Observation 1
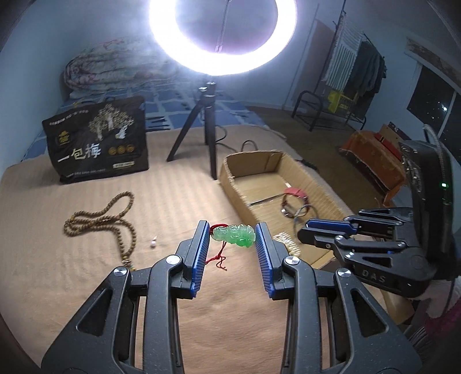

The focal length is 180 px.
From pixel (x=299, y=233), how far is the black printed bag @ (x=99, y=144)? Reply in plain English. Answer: Going straight from pixel (x=299, y=233) to the black printed bag @ (x=99, y=144) covers 0.377 meters.
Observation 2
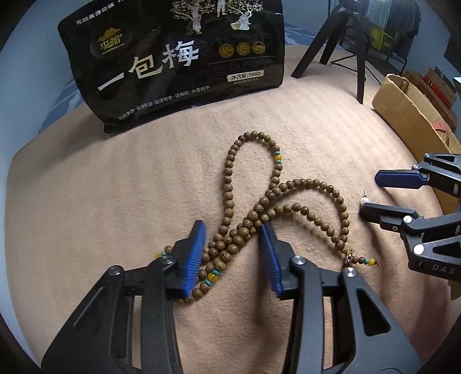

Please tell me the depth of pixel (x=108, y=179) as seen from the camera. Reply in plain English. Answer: The camera is separated from pixel (x=108, y=179) by 0.137 meters.
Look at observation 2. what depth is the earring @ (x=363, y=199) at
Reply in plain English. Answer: The depth of the earring @ (x=363, y=199) is 0.125 meters.
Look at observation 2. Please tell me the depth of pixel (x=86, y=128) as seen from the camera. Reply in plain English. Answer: From the lens, pixel (x=86, y=128) is about 0.175 meters away.
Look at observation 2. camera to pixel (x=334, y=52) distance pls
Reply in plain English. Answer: Pixel (x=334, y=52) has a depth from the camera of 0.331 meters.
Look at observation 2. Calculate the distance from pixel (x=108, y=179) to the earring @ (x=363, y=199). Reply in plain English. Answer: From pixel (x=108, y=179) to the earring @ (x=363, y=199) it is 0.233 meters.
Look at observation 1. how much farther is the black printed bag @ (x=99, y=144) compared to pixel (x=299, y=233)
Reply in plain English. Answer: The depth gap between pixel (x=299, y=233) and the farther black printed bag @ (x=99, y=144) is 0.109 meters.
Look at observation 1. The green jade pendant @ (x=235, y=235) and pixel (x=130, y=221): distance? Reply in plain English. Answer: The actual distance between the green jade pendant @ (x=235, y=235) and pixel (x=130, y=221) is close to 0.230 meters.
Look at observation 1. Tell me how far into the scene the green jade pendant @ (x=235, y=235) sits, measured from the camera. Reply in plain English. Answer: The distance from the camera to the green jade pendant @ (x=235, y=235) is 0.116 meters.
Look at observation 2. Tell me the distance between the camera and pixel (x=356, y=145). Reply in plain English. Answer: Measured from the camera, pixel (x=356, y=145) is 0.157 meters away.
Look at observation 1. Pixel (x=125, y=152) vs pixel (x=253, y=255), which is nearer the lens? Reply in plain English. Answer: Of pixel (x=125, y=152) and pixel (x=253, y=255), the lower depth value goes to pixel (x=253, y=255).
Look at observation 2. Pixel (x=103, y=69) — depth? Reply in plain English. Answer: Pixel (x=103, y=69) lies at roughly 0.112 meters from the camera.
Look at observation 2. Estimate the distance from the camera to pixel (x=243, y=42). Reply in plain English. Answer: The range from the camera to pixel (x=243, y=42) is 0.149 meters.
